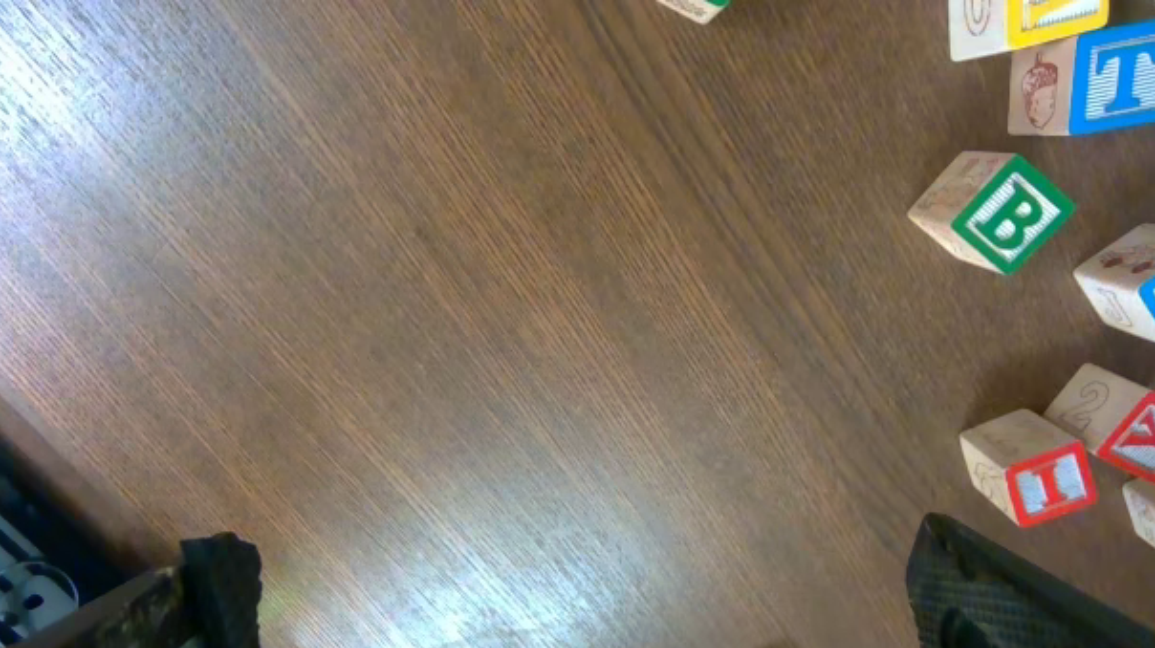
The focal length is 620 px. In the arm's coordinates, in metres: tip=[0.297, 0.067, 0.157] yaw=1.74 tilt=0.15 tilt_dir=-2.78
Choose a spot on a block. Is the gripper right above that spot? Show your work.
Block: pixel (991, 211)
Going straight down, the gripper lands at: (575, 304)
Gap right in the image ~ 0.142 m
Gap up in the image ~ 0.043 m
Image right, in the arm's axes = (cos(yaw), sin(yaw)) = (cos(1.74), sin(1.74)) = (-0.168, 0.986)
Image up, in the arm's axes = (-sin(yaw), cos(yaw)) = (-0.986, -0.168)
Move = gap right * image right + gap up * image up = 0.142 * (-0.168, 0.986) + 0.043 * (-0.986, -0.168) = (-0.066, 0.133) m
New position = tip + move = (0.297, 0.067) + (-0.066, 0.133) = (0.231, 0.200) m
Distance to move = sqrt((-0.066)**2 + 0.133**2) = 0.148 m
Lined up (within 0.02 m)? 0.148 >= 0.02, so no
